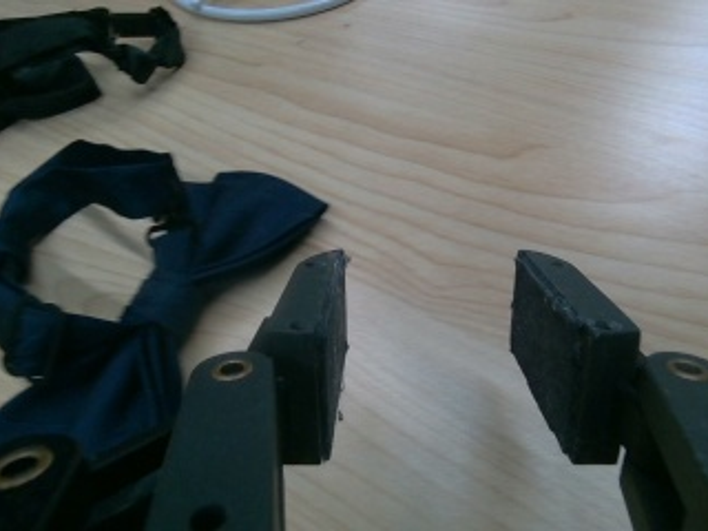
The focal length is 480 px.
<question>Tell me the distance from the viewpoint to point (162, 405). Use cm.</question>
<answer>Approx. 13 cm.</answer>
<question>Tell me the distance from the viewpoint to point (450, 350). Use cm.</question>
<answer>Approx. 14 cm.</answer>
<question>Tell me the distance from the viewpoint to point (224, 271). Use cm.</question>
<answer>Approx. 15 cm.</answer>
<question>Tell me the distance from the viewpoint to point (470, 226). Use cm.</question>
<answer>Approx. 16 cm.</answer>
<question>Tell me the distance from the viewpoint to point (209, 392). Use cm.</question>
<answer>Approx. 7 cm.</answer>
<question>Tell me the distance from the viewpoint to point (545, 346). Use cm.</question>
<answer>Approx. 8 cm.</answer>
